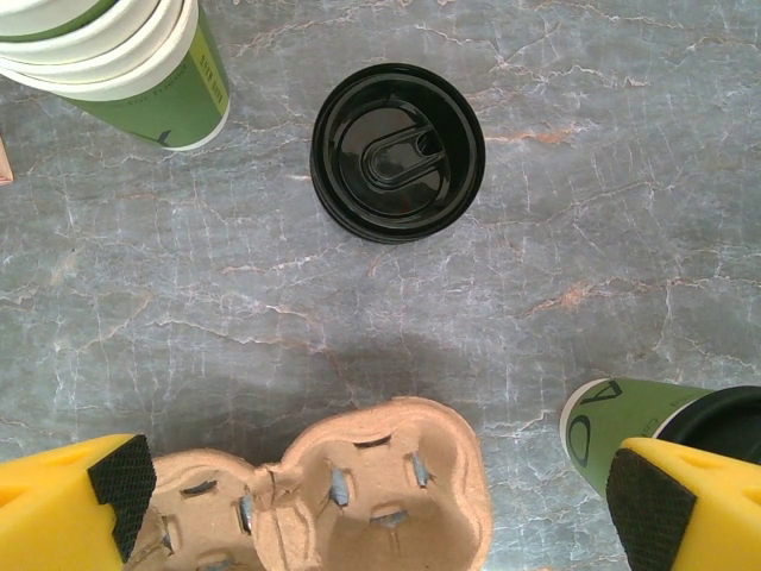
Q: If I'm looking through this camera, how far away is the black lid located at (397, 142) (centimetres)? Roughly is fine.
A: 25 cm.
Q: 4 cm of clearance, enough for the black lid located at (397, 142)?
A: No.
